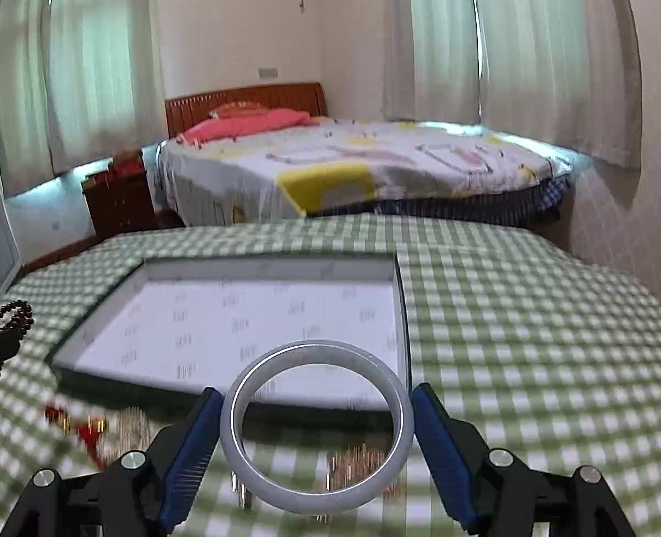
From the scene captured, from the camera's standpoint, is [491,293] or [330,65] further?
[330,65]

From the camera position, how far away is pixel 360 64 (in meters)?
2.314

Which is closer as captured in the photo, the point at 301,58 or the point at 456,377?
the point at 456,377

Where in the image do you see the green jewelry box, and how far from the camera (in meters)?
(117,379), 0.212 meters

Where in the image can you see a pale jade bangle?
(238,425)

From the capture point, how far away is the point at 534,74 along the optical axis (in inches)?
46.61

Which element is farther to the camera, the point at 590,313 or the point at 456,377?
the point at 590,313

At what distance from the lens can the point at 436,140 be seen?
1264mm

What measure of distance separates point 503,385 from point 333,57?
9.836 ft

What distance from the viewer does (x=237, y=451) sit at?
0.097 m

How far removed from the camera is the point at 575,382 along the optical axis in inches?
8.84

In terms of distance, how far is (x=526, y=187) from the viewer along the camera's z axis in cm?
109.2

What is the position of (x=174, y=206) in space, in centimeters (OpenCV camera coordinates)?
(-91.2, -38.5, 181.4)

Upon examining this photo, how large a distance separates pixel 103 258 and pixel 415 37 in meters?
2.038

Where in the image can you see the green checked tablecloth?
[544, 371]

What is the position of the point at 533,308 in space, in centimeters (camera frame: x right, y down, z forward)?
(23.0, 3.8, 32.7)

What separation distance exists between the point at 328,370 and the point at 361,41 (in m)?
2.706

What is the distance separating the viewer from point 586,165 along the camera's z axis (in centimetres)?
120.1

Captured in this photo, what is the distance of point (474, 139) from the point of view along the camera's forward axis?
1395mm

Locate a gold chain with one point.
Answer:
(361, 466)

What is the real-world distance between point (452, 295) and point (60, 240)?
108.46 inches
